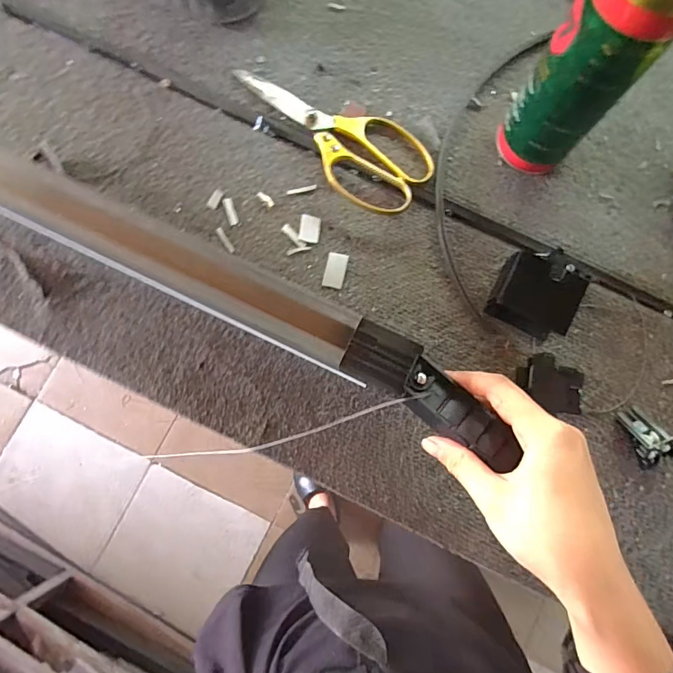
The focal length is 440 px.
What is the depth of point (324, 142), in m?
0.382
